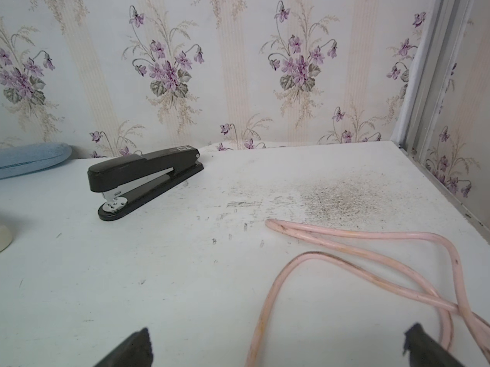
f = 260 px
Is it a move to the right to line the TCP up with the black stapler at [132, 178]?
nope
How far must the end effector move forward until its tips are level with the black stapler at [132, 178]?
9 in
